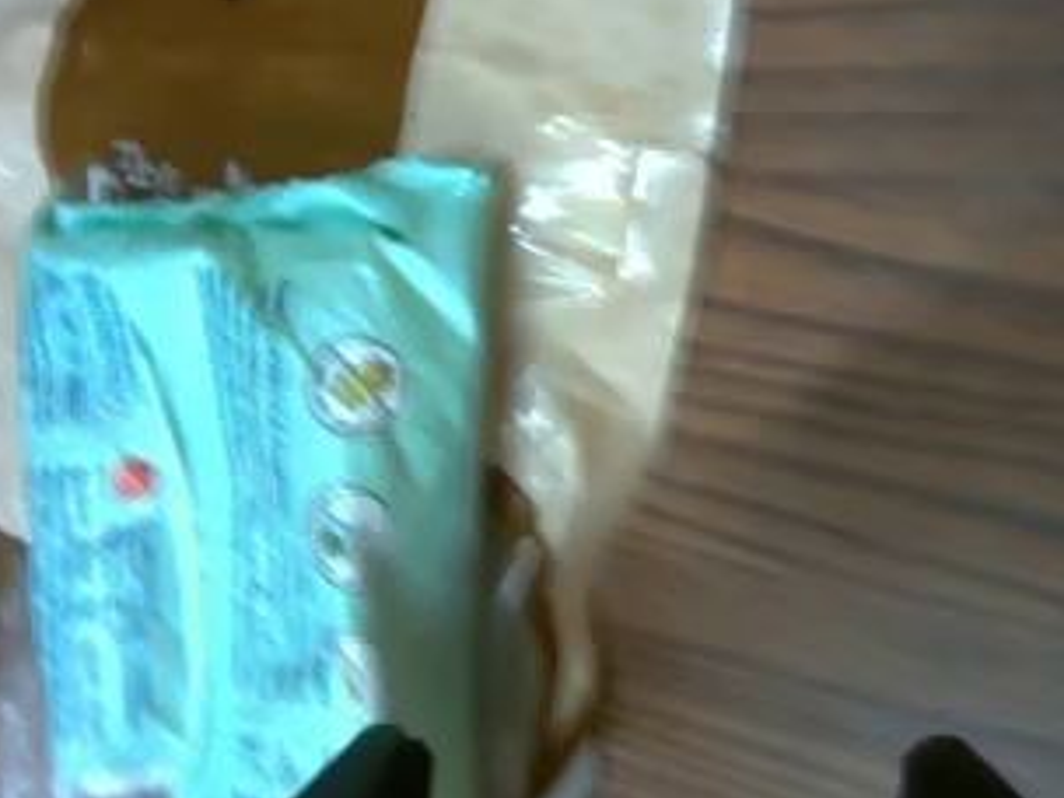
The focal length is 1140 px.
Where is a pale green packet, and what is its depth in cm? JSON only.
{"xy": [257, 327], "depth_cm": 15.1}
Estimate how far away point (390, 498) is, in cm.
15.5
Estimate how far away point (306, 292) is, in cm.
15.1
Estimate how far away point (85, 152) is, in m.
0.183
